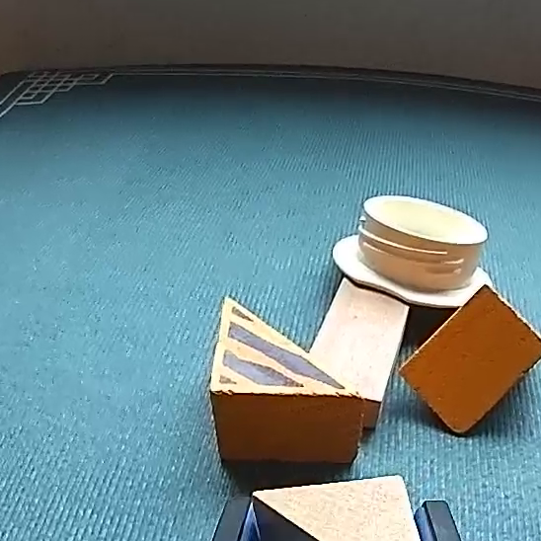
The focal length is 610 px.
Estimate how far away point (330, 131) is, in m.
0.365
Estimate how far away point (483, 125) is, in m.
0.389
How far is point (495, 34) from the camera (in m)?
0.442
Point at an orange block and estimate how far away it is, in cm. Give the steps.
Pixel: (482, 350)
Endpoints: (428, 405), (518, 315)
Size in pixels = √((518 − 428)² + (405 − 315)²) = 127 px
Real size ≈ 4.1 cm
Distance from the camera = focal length × real size ÷ size in pixels = 610 × 4.1 ÷ 127 = 19.7 cm
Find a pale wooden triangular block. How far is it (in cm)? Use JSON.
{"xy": [345, 537], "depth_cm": 10.0}
